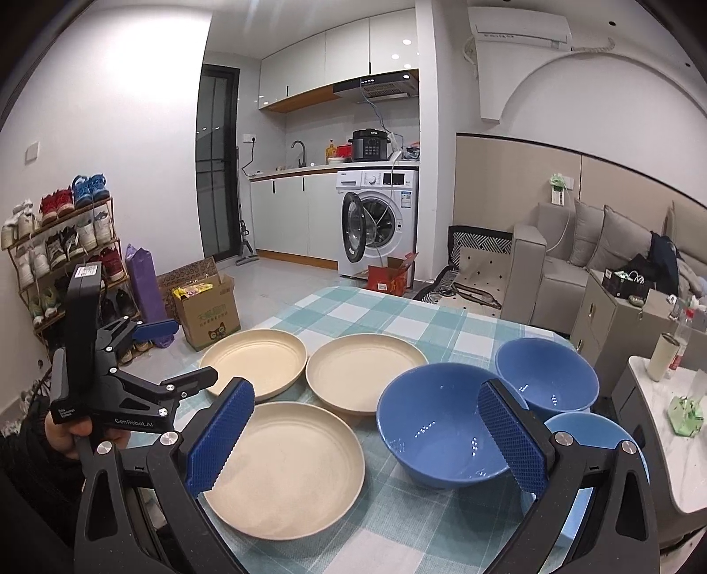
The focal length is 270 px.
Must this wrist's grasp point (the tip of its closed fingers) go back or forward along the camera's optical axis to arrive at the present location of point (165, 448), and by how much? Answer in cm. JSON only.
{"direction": "back", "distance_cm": 7.2}

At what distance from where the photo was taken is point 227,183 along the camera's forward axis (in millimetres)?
2274

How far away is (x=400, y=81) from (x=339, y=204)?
112.9cm

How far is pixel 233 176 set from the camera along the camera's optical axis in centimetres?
227.9

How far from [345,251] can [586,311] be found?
1.60 metres

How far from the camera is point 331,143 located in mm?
2271

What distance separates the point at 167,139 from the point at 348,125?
1.70m

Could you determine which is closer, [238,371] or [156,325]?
[156,325]

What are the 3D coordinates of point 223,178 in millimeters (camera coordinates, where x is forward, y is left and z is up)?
(2218, 1431, 1271)

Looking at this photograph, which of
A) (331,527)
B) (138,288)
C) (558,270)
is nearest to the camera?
(331,527)

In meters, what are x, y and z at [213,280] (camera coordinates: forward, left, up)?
(1.323, 0.847, 0.142)

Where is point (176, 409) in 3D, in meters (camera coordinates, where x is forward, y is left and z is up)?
(0.157, 0.144, -0.078)

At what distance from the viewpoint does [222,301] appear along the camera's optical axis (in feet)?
4.21

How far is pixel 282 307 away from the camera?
1706 millimetres

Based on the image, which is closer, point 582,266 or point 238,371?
point 238,371

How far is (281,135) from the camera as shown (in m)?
2.56

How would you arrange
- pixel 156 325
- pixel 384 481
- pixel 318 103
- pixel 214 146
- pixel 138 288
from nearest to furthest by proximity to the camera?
pixel 156 325
pixel 384 481
pixel 138 288
pixel 214 146
pixel 318 103

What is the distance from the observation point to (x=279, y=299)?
1.81 m

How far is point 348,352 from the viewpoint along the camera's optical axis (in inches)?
19.40

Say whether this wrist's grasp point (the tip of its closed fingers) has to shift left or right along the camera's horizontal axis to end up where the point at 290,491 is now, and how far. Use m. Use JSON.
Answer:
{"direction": "left", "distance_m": 0.087}

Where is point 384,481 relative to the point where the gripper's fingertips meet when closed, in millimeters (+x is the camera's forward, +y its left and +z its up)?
(138, -19, -167)

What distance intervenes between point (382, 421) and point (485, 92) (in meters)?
2.33

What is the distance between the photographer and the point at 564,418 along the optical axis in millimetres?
228

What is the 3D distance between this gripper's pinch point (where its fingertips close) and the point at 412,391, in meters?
0.21

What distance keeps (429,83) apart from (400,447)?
1921 mm

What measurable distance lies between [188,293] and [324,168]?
1434 mm

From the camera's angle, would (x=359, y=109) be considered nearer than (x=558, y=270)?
No
